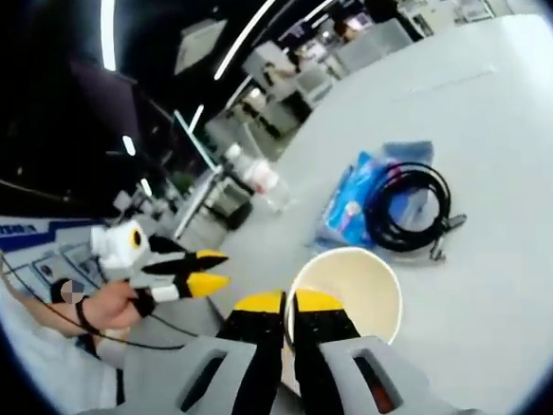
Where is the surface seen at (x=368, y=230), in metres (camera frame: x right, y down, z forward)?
(0.099, 0.025, 0.202)

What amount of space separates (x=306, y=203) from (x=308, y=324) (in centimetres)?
32.8

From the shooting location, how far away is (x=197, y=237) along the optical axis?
1.516 m

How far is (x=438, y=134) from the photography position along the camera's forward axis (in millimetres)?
217

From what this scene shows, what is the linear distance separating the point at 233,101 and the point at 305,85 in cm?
218.8

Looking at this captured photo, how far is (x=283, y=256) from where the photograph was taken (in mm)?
336

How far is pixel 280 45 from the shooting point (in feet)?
8.936

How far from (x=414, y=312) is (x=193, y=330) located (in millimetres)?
355

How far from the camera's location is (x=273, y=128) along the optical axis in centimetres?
424.2

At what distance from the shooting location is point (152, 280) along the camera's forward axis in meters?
0.201

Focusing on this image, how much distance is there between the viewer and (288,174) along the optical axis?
56.2 cm

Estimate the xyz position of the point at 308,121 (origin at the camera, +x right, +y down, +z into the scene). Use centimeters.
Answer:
(13.7, -37.0, 80.1)

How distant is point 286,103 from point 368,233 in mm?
3876

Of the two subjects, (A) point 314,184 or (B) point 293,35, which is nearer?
(A) point 314,184

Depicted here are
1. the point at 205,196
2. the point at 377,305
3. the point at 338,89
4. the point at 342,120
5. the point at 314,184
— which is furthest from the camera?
the point at 338,89

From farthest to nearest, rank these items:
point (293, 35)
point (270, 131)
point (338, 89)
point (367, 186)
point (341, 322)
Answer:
point (270, 131) → point (293, 35) → point (338, 89) → point (367, 186) → point (341, 322)

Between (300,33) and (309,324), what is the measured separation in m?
3.808

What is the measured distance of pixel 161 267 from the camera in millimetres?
252

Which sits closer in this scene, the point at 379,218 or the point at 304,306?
the point at 304,306

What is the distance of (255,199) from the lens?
63.1cm

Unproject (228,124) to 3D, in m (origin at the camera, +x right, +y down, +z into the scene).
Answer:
(-1.109, -1.865, 4.219)

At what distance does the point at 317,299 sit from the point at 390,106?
468 millimetres

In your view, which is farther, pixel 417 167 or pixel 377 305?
pixel 417 167
